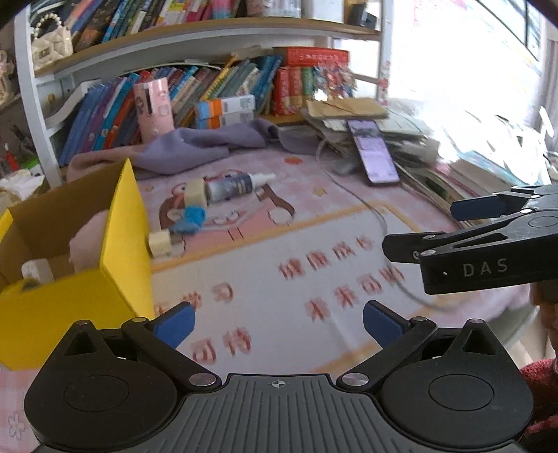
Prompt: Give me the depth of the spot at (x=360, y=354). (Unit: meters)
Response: Estimated at 0.226 meters.

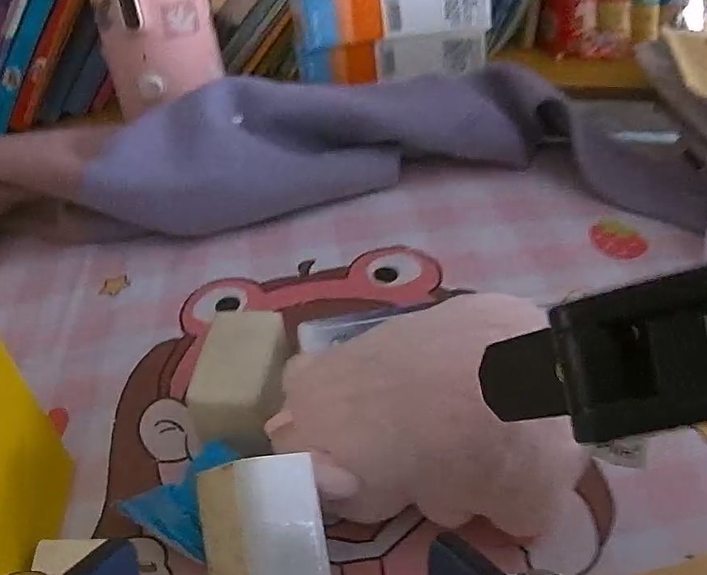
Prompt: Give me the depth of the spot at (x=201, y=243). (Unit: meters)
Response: Estimated at 0.374 meters.

